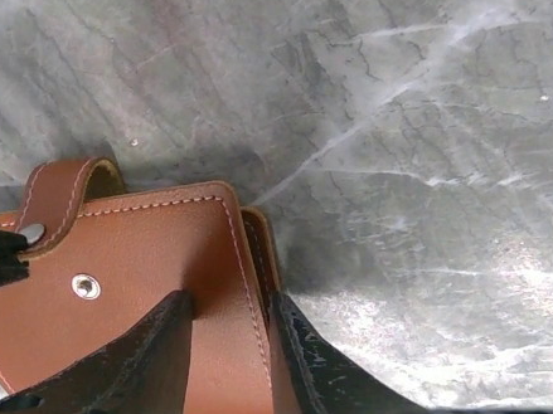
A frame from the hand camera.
The surface at (x=38, y=407) or the surface at (x=58, y=225): which one is nearer the camera?
=> the surface at (x=38, y=407)
Which lies at the greater depth: the surface at (x=436, y=263) or the surface at (x=484, y=57)?
=> the surface at (x=436, y=263)
Which one is more in the foreground, the surface at (x=226, y=48) or the surface at (x=286, y=340)?
=> the surface at (x=286, y=340)
What's the depth to the surface at (x=248, y=134)?
=> 14.1 centimetres
